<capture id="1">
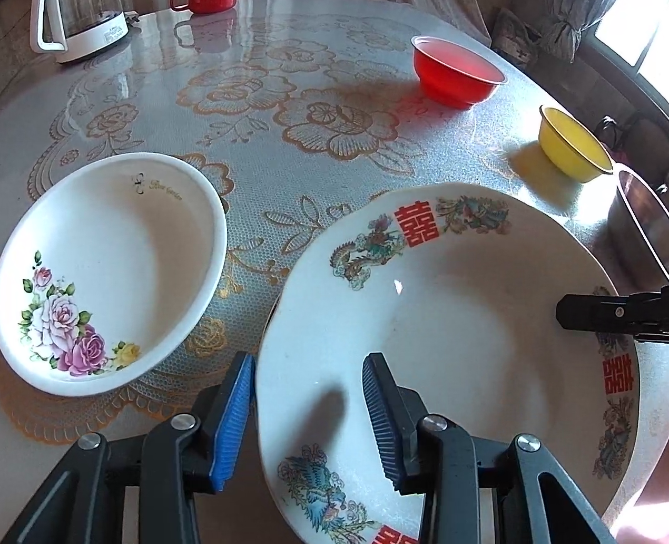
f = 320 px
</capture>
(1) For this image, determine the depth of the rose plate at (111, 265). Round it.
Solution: 0.16m
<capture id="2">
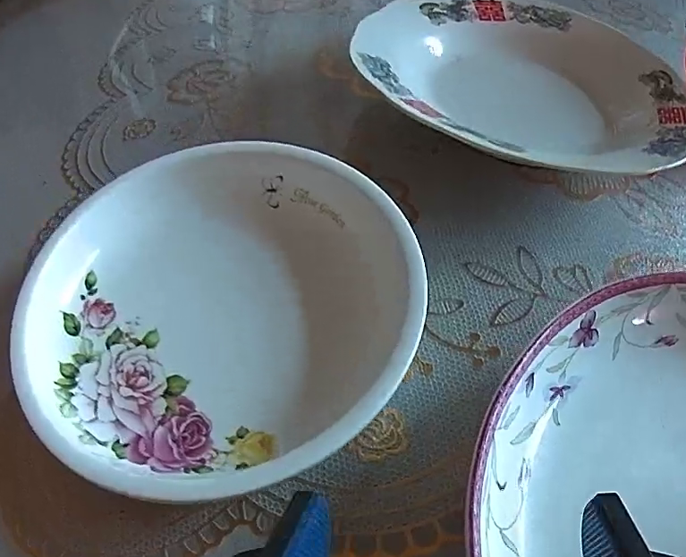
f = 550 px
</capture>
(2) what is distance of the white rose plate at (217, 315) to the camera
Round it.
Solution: 0.21m
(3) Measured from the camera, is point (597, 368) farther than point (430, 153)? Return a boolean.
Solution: false
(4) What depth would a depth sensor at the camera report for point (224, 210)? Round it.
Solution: 0.24m
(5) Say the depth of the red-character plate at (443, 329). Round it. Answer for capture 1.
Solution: 0.16m
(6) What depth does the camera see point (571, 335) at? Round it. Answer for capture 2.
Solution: 0.15m
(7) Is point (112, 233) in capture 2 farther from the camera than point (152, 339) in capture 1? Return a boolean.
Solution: true
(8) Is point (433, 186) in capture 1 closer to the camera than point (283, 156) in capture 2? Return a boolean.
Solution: true
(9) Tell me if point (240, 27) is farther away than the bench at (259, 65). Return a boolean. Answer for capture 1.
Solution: true
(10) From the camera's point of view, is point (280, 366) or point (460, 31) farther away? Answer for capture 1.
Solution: point (460, 31)
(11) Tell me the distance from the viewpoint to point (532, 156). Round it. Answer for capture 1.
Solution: 0.29m
